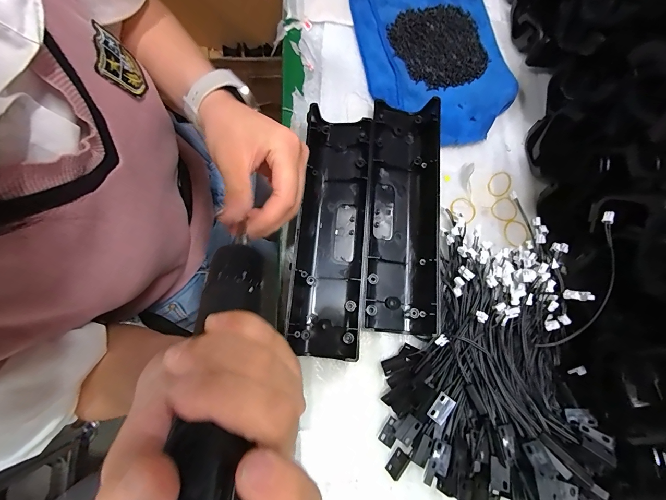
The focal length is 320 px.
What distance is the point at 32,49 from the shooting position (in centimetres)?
16.0

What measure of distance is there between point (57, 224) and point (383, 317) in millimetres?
260

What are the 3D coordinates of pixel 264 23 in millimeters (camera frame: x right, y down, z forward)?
(-226, -750, 1060)

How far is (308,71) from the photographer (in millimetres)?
379

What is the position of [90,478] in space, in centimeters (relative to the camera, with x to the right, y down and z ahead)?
(-65.9, 62.1, 87.1)

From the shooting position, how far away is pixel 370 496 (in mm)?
288

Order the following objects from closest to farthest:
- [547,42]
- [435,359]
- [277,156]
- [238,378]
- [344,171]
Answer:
[238,378], [277,156], [435,359], [344,171], [547,42]

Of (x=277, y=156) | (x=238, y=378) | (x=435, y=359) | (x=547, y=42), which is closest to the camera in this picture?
(x=238, y=378)

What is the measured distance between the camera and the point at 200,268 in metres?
0.435

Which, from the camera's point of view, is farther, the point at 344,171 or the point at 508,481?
the point at 344,171

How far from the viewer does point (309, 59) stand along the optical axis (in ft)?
1.242

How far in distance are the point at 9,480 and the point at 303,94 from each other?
1002 millimetres

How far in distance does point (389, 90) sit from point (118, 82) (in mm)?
271

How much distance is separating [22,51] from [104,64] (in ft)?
0.244

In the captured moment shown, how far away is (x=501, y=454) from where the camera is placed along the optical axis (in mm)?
249

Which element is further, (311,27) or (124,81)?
(311,27)

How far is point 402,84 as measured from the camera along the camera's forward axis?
377 mm

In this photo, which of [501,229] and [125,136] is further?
[501,229]

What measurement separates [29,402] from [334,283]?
0.234 meters

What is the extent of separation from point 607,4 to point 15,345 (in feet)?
1.715

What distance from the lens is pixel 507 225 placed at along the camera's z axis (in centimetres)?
36.2

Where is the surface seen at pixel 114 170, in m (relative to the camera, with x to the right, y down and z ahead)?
(-0.157, -0.057, 0.231)

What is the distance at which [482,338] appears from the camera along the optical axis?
0.932ft
